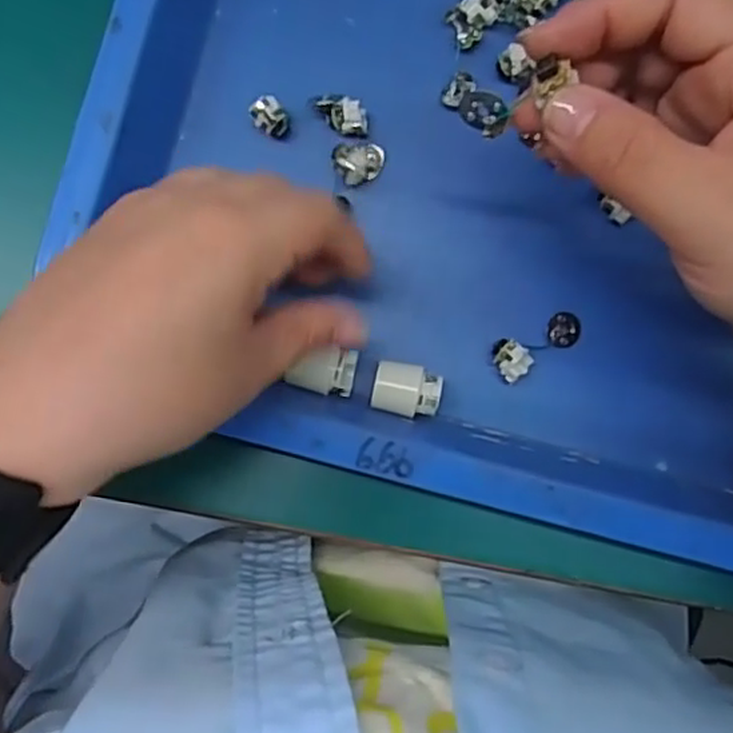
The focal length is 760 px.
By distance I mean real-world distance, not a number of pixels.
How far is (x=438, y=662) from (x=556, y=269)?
6.61 inches

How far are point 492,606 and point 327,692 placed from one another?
10.1 centimetres

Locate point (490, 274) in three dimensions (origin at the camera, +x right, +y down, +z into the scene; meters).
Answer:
(0.053, -0.039, 0.321)

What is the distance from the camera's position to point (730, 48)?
19.0cm

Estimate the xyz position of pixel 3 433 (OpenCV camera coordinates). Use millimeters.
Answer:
(-93, 17, 196)

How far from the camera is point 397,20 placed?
12.91 inches

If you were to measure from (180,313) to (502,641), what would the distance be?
144 mm

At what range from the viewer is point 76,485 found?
210 millimetres

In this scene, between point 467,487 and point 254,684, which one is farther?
point 467,487

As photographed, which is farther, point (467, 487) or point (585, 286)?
point (585, 286)

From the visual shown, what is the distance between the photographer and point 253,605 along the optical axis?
26.5 cm

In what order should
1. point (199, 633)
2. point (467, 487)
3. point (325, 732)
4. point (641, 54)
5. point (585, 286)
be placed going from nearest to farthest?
point (325, 732)
point (641, 54)
point (199, 633)
point (467, 487)
point (585, 286)

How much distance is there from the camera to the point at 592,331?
1.049 feet

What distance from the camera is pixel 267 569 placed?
308 mm

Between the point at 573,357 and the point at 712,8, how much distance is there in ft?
0.511

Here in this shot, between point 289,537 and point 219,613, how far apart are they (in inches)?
3.34

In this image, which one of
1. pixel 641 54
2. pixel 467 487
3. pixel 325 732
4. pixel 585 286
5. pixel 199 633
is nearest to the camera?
pixel 325 732

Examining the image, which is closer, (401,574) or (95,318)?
(95,318)

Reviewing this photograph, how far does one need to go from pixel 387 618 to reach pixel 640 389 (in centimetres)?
14.3

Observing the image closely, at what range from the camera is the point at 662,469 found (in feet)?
1.053

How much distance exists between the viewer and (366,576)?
0.322 meters

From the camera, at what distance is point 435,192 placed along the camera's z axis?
32.3 centimetres

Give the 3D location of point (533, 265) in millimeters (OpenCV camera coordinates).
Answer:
(70, -43, 319)
